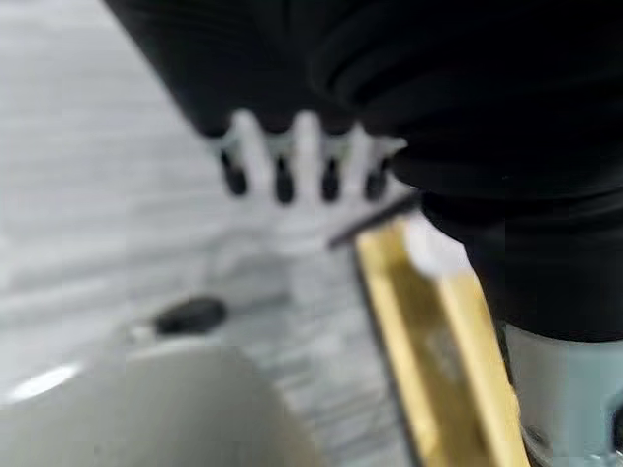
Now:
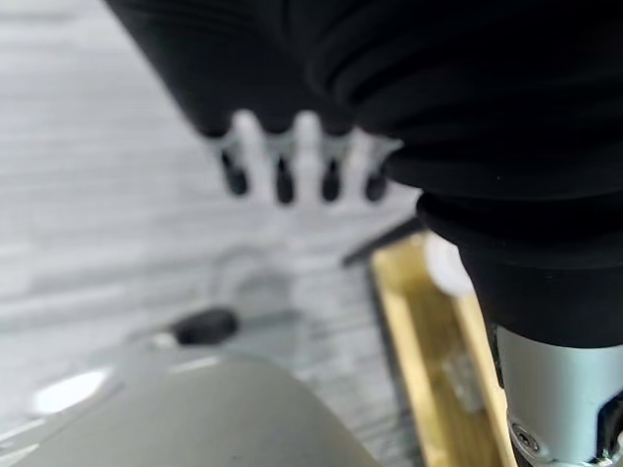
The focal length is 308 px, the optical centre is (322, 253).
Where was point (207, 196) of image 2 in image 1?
[186, 182]
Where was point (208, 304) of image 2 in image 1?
[193, 293]
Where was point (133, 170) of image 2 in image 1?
[108, 158]
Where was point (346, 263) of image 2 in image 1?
[332, 246]
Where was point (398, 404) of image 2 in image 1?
[385, 378]
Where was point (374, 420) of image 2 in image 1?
[362, 396]
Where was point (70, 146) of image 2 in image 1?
[39, 135]
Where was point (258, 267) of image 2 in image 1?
[243, 254]
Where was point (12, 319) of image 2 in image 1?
out of view
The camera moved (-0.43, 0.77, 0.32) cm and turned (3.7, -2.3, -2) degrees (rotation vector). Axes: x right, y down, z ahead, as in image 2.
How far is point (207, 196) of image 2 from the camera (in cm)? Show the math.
Same point in image 1: (186, 182)
Lens distortion: small
With the camera's turn undone = (186, 182) rotated by (-3.7, 2.3, 2) degrees = (204, 199)
Disparity in x = 204 - 207 = -3 px, too small to triangulate
Depth ≈ 62.1 cm
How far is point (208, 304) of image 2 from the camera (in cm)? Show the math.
Same point in image 1: (193, 293)
Lens distortion: small
With the camera's turn undone = (193, 293) rotated by (-3.7, 2.3, 2) degrees = (204, 308)
Disparity in x = 204 - 208 = -4 px, too small to triangulate
Depth ≈ 57.6 cm
